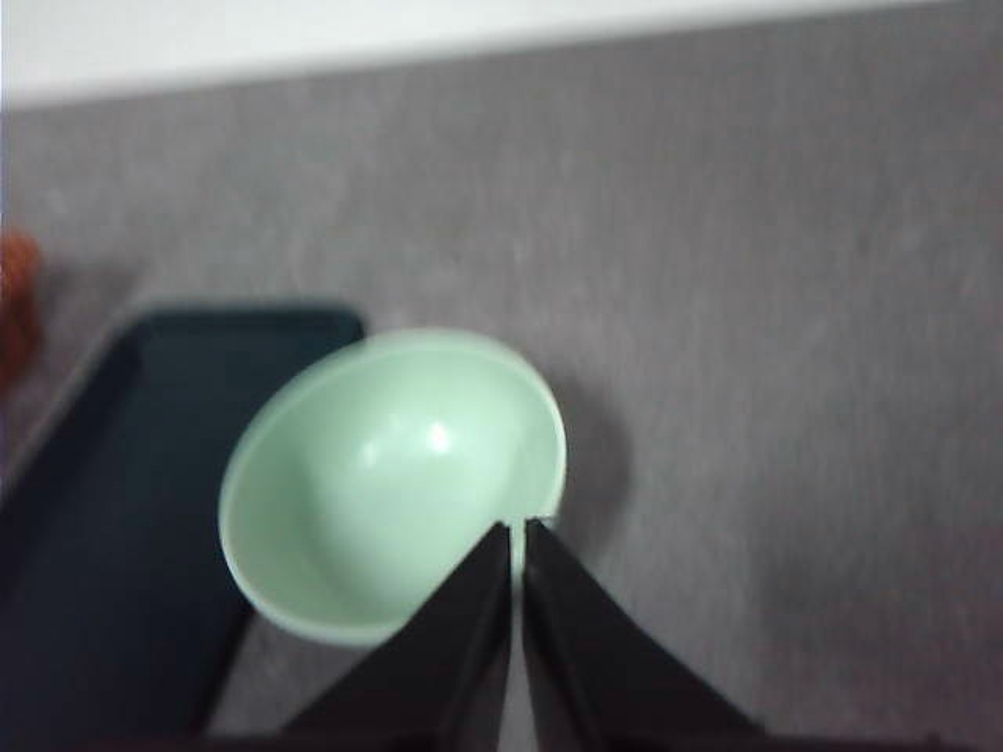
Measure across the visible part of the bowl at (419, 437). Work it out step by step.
True size ≈ 13.4 cm
Edge pixels: (228, 561), (553, 400)
Size in the image = √((553 - 228)² + (561 - 400)²) = 363 px
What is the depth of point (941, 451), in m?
0.294
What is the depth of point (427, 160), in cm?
50.7
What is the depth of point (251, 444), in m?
0.296
